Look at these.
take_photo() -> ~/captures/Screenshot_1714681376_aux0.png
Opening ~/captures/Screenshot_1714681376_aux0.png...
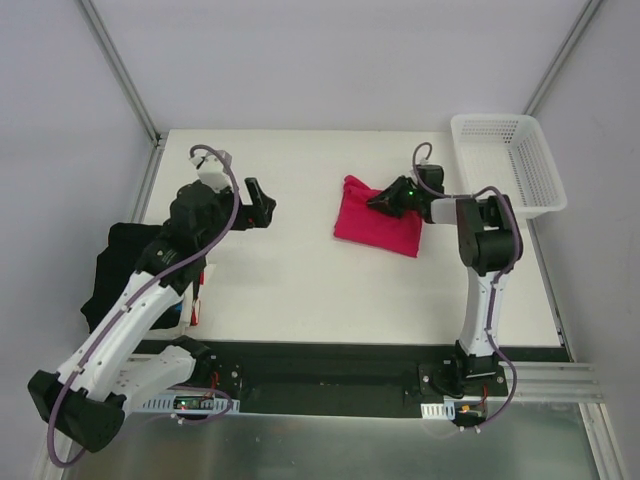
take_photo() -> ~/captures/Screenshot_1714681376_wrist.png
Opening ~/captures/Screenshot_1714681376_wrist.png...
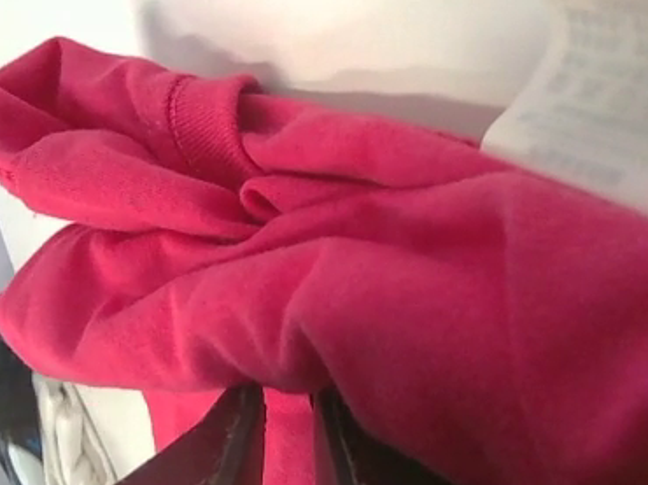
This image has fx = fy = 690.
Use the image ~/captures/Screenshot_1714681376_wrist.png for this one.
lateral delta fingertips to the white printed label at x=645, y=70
Right: 4.9 centimetres.
